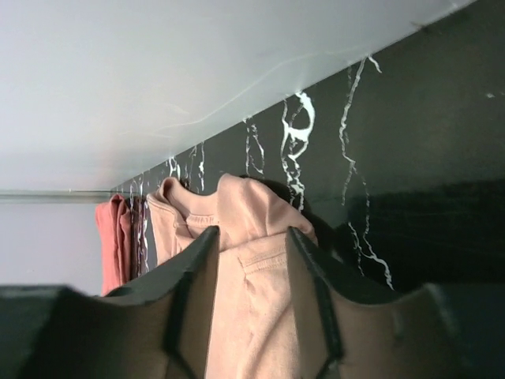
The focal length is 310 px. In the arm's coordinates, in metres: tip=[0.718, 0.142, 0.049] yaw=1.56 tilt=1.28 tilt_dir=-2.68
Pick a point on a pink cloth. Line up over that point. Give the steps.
Pink cloth: pixel (253, 343)
Where the gripper would land: (300, 233)
Gap right in the image ≈ -0.032 m
Gap up in the image ≈ -0.062 m
Image right, in the arm's axes = (cos(yaw), sin(yaw)) = (cos(1.56), sin(1.56)) = (0.011, 1.000)
Image up, in the arm's axes = (-sin(yaw), cos(yaw)) = (-1.000, 0.011)
Move = gap right × image right + gap up × image up = -0.032 × (0.011, 1.000) + (-0.062) × (-1.000, 0.011) = (0.062, -0.033) m
Target = tip + move = (0.718, 0.142) + (0.062, -0.033) = (0.780, 0.109) m
Distance to move = √(0.062² + (-0.033)²) = 0.070 m
Lined up already (within 0.02 m)? 0.070 ≥ 0.02, so no
